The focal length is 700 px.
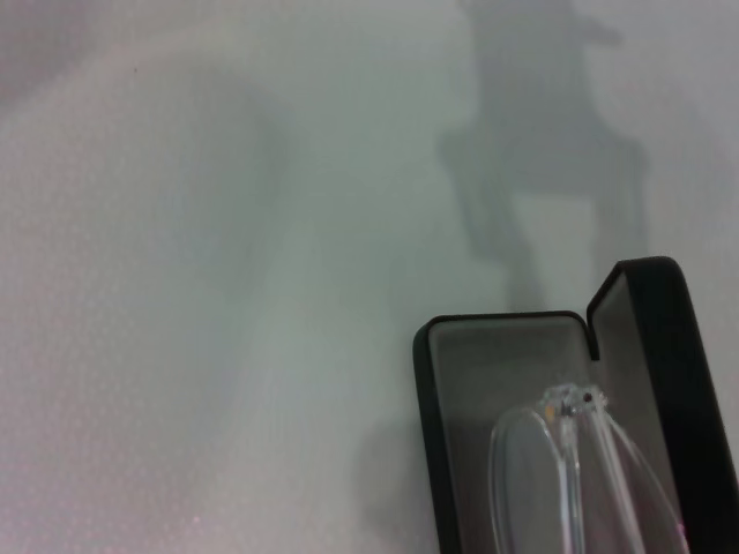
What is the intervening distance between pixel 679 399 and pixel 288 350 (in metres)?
0.126

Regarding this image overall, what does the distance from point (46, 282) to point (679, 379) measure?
0.196m

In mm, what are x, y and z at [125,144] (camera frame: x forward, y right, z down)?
(251, -90, -48)

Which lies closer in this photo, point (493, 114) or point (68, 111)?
point (68, 111)

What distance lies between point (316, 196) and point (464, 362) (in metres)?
0.084

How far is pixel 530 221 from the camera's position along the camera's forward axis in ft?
0.967

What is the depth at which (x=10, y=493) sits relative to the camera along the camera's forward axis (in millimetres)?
206

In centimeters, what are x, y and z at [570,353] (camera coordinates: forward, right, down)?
(26.5, 7.3, 2.8)

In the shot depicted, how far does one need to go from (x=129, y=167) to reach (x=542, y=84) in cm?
18.6

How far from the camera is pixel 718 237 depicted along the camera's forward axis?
1.067 feet

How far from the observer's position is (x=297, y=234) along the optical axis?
0.855 feet

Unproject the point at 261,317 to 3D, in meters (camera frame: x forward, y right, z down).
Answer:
(0.246, -0.041, 0.014)

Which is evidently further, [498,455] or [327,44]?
[327,44]

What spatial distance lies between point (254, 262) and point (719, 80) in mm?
265

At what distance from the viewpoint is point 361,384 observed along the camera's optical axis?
9.80 inches

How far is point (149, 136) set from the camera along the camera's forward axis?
0.838ft

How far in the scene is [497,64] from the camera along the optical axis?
318 millimetres

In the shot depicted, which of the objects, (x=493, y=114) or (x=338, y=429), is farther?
(x=493, y=114)

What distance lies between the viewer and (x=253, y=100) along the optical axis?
27.3cm

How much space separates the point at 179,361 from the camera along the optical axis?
23.3cm

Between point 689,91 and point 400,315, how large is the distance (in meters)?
0.204
